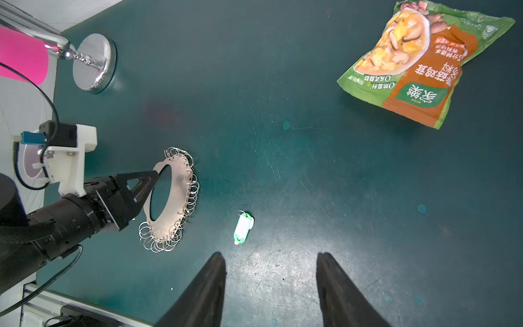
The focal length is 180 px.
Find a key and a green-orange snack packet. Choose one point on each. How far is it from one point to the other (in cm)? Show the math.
Key: pixel (242, 227), depth ≈ 31.3 cm
Green-orange snack packet: pixel (419, 64), depth ≈ 23.3 cm
Offset across the image ≈ 32.2 cm
Depth offset = 31.3 − 23.3 = 8.0 cm
Distance = √(offset across the image² + depth offset²) = √(32.2² + 8.0²) = 33.2 cm
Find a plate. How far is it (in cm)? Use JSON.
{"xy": [178, 192], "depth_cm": 36.9}
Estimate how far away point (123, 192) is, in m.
0.259
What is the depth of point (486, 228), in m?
0.211
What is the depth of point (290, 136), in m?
0.304
